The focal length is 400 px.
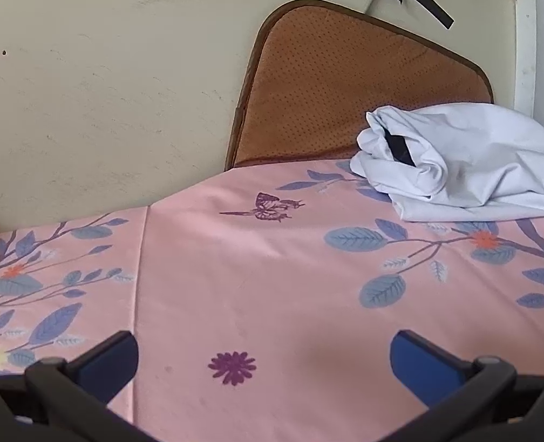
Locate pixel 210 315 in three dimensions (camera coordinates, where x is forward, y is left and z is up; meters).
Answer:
(0.257, 0.040, -0.062)

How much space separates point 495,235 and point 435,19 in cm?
34.2

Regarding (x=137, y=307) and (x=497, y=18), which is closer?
(x=137, y=307)

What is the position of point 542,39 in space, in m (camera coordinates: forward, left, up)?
(0.489, -0.431, 0.297)

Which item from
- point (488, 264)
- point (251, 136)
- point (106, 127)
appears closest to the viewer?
point (488, 264)

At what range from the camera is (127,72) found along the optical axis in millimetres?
397

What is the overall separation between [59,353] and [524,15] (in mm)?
734

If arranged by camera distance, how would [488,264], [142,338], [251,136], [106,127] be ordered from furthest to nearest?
[251,136] → [106,127] → [488,264] → [142,338]

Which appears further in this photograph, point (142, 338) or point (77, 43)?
point (77, 43)

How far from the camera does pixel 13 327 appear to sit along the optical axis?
0.257 metres

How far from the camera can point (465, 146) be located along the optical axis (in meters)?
0.380

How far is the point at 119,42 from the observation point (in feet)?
1.251

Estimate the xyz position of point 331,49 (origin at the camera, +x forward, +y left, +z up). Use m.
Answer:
(0.437, -0.069, 0.200)

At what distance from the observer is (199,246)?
0.344 meters

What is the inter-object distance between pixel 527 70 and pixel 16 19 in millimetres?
715

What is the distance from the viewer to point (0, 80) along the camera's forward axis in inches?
13.82

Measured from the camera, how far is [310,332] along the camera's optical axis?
233 millimetres

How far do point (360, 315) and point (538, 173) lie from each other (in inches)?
8.83

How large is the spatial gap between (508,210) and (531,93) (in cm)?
36.9

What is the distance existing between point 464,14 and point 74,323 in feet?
2.001

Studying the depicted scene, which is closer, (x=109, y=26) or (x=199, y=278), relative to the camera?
(x=199, y=278)

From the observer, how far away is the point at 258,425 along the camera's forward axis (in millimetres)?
178

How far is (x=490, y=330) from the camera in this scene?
0.697 ft
